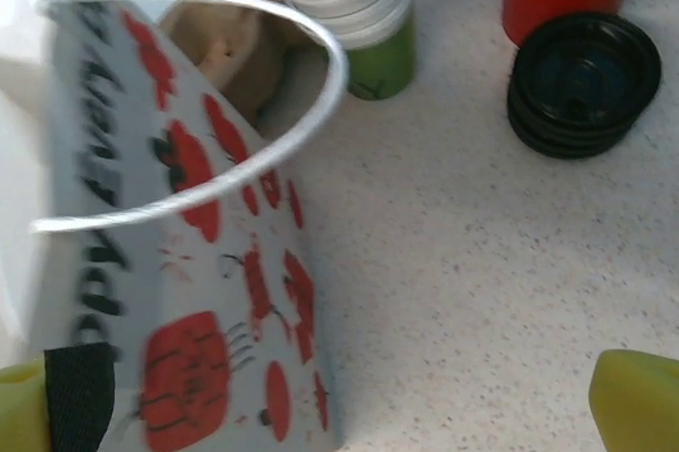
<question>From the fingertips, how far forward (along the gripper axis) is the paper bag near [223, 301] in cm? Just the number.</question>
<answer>10.2</answer>
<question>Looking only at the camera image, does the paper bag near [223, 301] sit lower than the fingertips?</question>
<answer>no</answer>
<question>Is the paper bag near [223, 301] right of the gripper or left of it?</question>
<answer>left</answer>
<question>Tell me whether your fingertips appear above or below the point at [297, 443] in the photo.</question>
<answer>above</answer>
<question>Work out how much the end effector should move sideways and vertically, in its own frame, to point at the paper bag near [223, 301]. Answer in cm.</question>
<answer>5.1 to the left, 6.4 down</answer>
